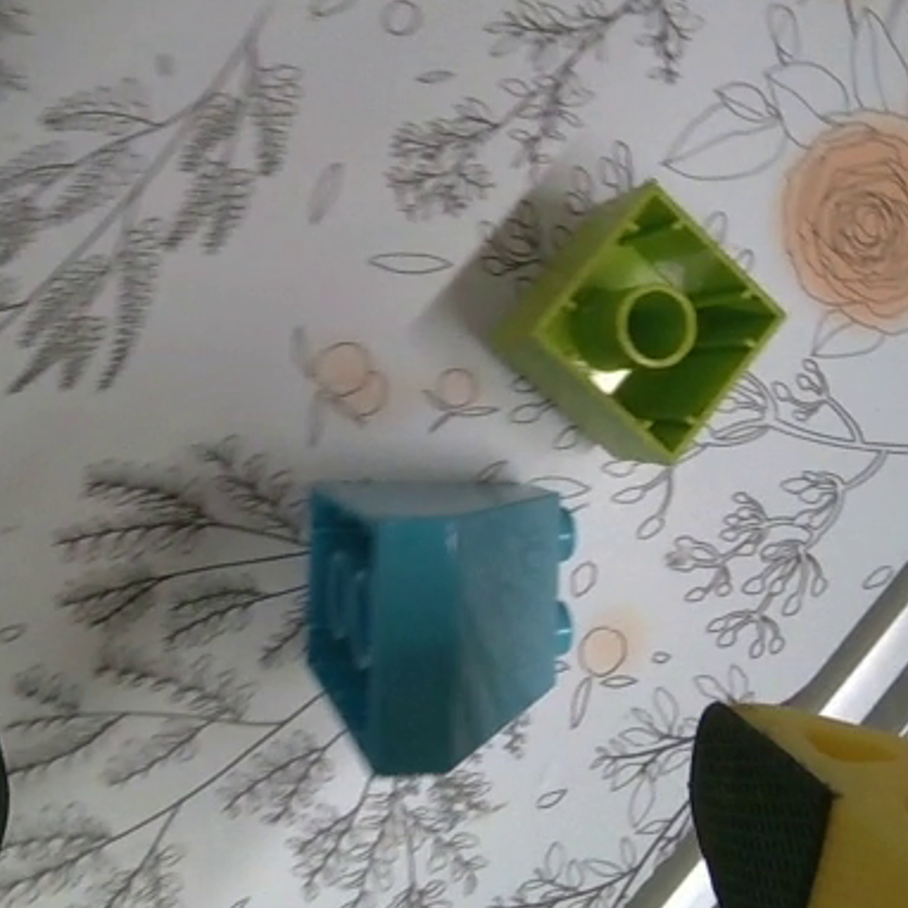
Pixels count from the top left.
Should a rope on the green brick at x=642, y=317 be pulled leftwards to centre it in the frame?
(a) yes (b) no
a
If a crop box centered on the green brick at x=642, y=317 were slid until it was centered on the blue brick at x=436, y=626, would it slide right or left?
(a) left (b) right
a
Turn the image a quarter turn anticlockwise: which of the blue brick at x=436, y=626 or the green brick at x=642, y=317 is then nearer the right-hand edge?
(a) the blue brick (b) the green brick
a
